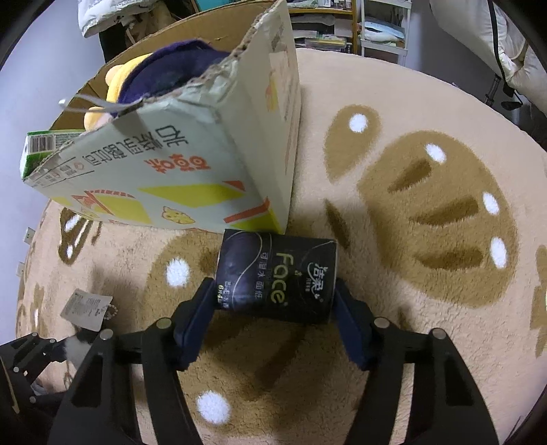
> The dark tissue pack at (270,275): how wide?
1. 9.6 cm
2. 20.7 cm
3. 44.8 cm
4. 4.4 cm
4
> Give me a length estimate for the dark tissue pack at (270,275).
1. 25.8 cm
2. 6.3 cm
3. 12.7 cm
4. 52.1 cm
2
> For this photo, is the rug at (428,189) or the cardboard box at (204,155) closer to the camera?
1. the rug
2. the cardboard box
2
